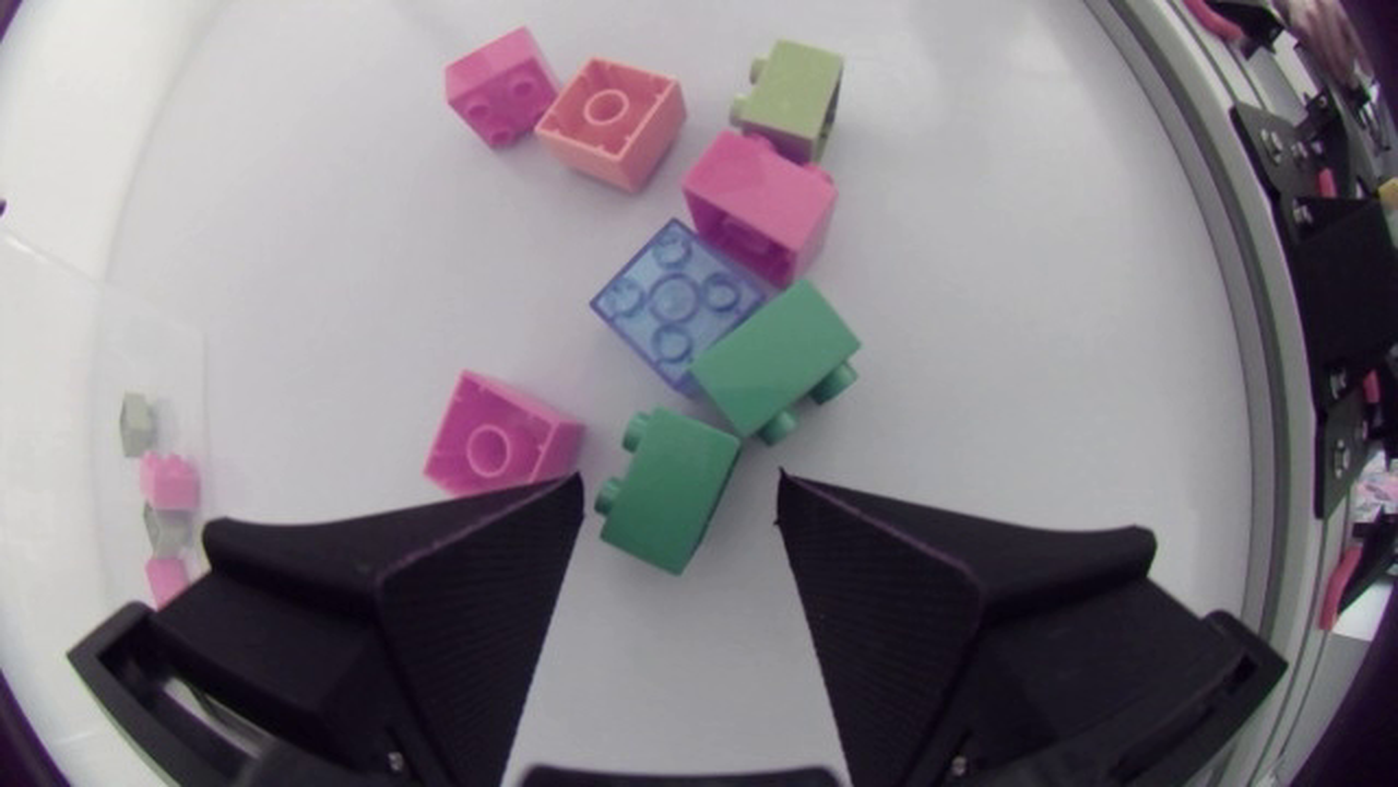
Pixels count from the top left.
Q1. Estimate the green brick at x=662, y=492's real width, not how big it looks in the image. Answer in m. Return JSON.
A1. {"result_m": 0.020}

